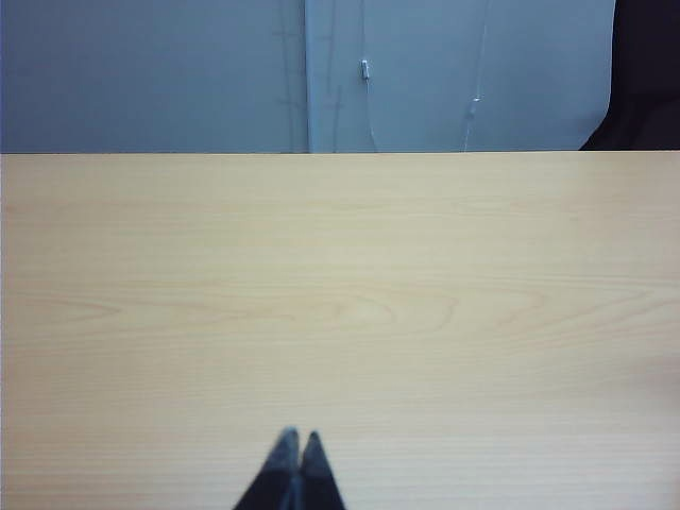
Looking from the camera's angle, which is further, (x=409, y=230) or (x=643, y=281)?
(x=409, y=230)

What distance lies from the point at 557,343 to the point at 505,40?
1.77 meters

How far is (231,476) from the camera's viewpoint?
0.850ft

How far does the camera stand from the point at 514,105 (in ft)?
6.39

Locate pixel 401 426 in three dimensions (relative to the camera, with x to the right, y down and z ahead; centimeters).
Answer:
(3.1, 10.1, 28.7)

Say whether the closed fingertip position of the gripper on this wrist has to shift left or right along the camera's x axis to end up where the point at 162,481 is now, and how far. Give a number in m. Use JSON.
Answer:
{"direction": "left", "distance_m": 0.090}

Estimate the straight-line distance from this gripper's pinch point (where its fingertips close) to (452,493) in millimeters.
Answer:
188

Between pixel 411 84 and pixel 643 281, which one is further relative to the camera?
pixel 411 84

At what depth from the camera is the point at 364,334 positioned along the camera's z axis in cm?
36.2

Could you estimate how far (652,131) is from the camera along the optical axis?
1.44m

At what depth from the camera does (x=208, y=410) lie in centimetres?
29.7

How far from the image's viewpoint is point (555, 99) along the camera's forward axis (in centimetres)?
194.0

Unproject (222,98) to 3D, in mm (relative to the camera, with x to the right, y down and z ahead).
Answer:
(-494, -618, 1890)

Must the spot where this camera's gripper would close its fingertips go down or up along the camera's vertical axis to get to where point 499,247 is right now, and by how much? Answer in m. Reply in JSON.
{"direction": "up", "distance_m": 0.047}

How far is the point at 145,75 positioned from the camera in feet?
6.01

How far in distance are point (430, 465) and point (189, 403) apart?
151 millimetres

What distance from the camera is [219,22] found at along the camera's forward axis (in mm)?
1757

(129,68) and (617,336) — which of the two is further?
(129,68)

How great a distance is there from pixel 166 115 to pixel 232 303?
5.723ft

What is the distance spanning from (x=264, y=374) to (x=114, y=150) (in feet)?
6.39

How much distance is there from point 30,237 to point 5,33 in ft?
5.58

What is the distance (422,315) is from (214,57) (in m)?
1.73

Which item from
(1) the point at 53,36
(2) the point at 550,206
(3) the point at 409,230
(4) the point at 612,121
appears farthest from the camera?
(1) the point at 53,36

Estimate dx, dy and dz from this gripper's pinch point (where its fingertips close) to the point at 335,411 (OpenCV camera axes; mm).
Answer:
(1, 58, 202)

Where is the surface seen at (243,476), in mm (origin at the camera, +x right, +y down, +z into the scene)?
(-56, 118, 259)

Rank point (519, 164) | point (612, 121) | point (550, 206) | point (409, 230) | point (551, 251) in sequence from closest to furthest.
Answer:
point (551, 251) < point (409, 230) < point (550, 206) < point (519, 164) < point (612, 121)

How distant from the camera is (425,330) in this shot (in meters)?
0.36
